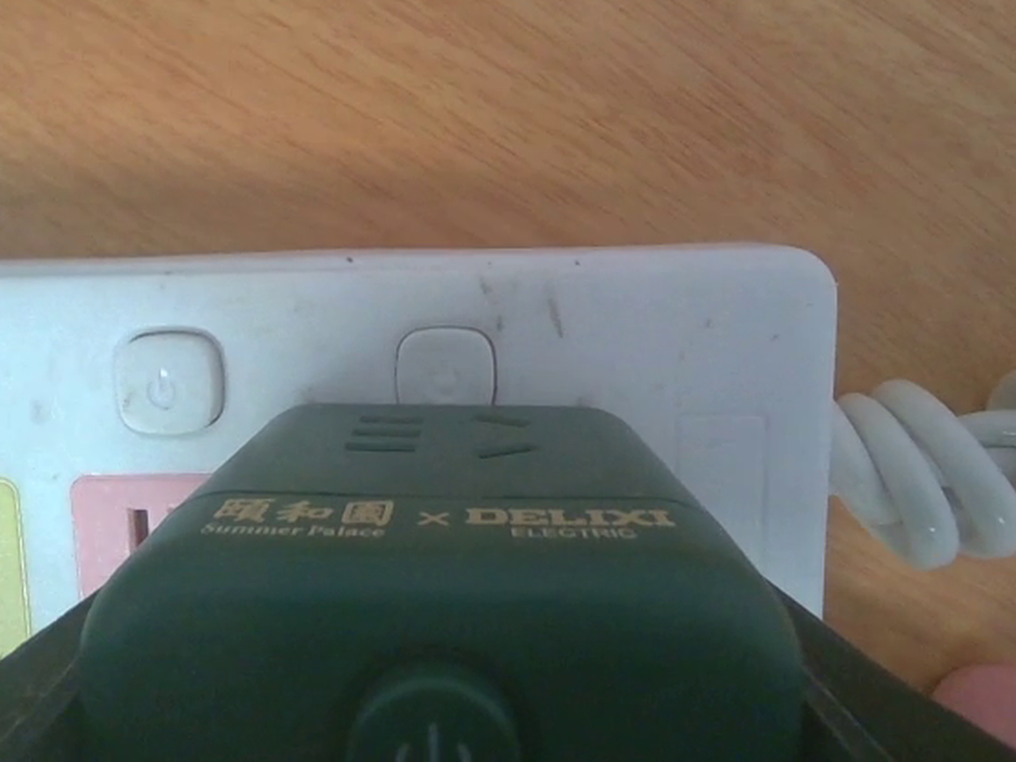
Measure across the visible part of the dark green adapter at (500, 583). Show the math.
True size ≈ 5.3 cm
Edge pixels: (108, 583), (768, 583)
Size in pixels = 768 − 108 = 660 px
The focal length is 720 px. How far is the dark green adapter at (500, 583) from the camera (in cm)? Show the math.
Depth = focal length × true size ÷ size in pixels = 720 × 5.3 ÷ 660 = 5.8 cm
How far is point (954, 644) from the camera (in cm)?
14.6
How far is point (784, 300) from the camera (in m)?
0.11
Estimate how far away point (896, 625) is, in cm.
14.6
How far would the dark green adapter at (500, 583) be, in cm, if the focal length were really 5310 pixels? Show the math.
Depth = focal length × true size ÷ size in pixels = 5310 × 5.3 ÷ 660 = 42.6 cm
